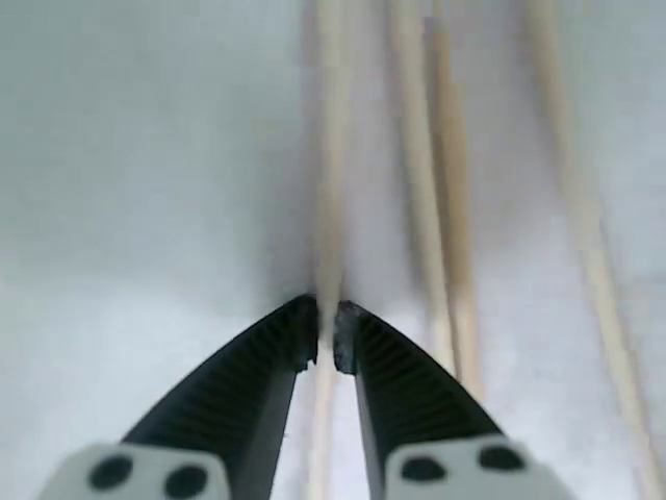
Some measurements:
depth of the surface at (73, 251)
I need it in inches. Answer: 4.9 inches
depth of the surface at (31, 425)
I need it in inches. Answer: 5.7 inches
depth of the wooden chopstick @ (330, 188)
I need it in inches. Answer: 5.0 inches
